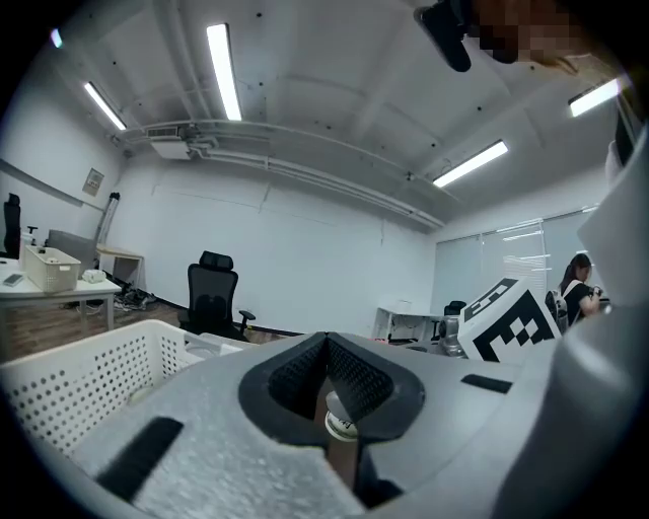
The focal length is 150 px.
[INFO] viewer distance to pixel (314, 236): 2.73 metres
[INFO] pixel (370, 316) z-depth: 2.81 metres
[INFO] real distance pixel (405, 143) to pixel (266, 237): 3.07 metres
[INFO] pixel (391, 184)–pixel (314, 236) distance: 2.05 metres
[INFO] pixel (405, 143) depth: 2.23 metres
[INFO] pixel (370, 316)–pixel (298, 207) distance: 2.51 metres
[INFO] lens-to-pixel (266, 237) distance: 2.54 metres
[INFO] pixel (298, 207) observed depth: 2.72 metres
